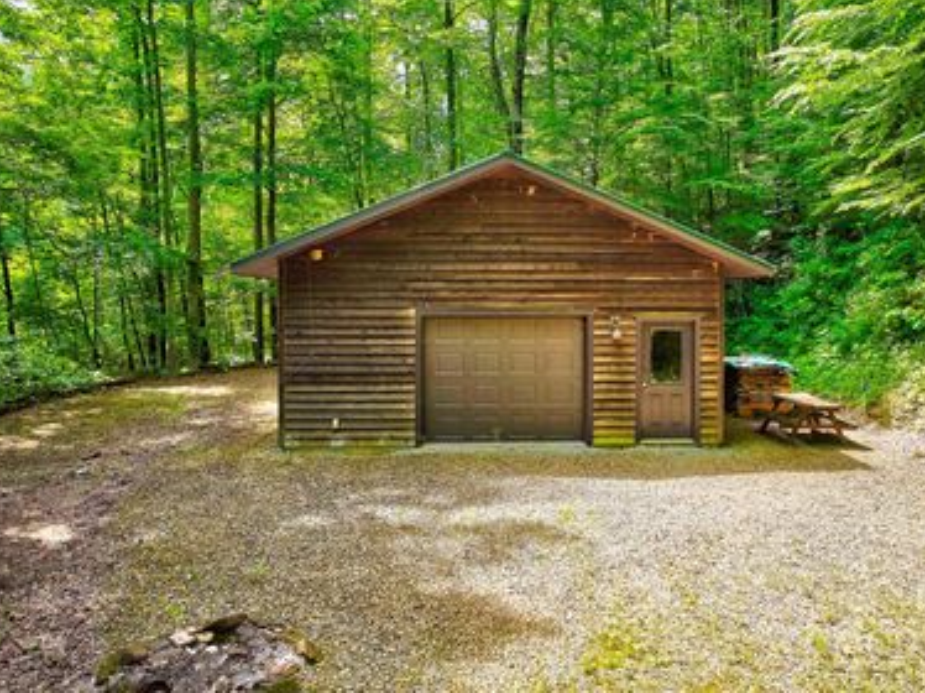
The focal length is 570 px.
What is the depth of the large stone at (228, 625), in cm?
382.0
